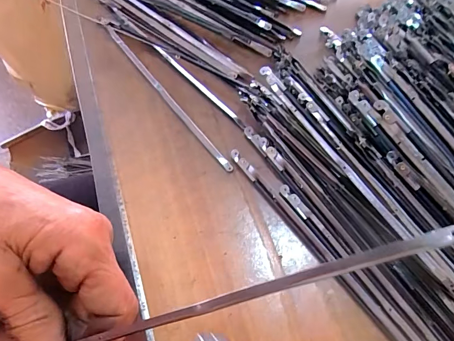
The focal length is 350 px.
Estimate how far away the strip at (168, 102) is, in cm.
27.7
